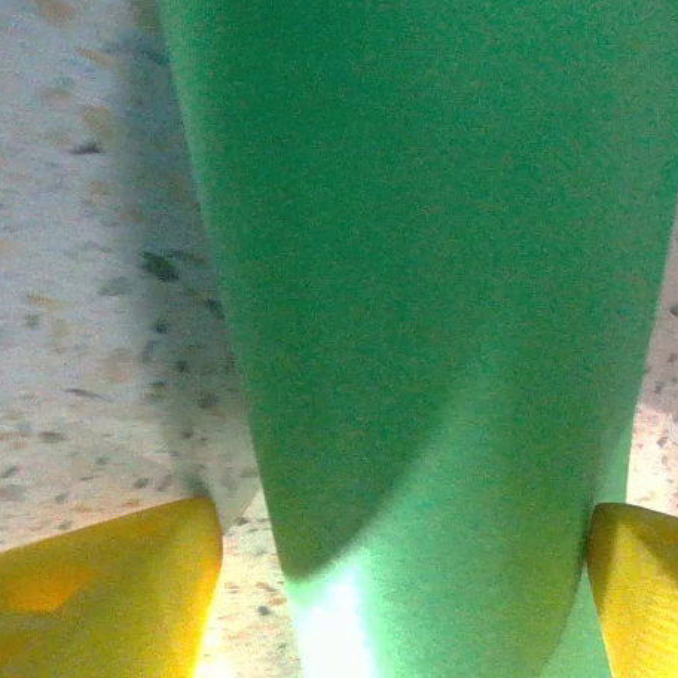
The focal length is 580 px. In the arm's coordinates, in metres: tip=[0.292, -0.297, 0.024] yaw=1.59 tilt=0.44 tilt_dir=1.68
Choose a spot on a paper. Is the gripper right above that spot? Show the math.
Paper: at (439, 232)
Where the gripper would land: (401, 533)
Error right in the image ≈ 0.004 m
Error up in the image ≈ 0.050 m
Image right, in the arm's axes = (cos(yaw), sin(yaw)) = (cos(1.59), sin(1.59)) = (-0.019, 1.000)
Image up, in the arm's axes = (-sin(yaw), cos(yaw)) = (-1.000, -0.019)
Move = error right × image right + error up × image up = 0.004 × (-0.019, 1.000) + 0.050 × (-1.000, -0.019) = (-0.050, 0.003) m
Goal = tip + move = (0.292, -0.297) + (-0.050, 0.003) = (0.242, -0.294) m
Distance to move = √((-0.050)² + 0.003²) = 0.050 m
Lined up (within 0.02 m)? 0.050 ≥ 0.02, so no
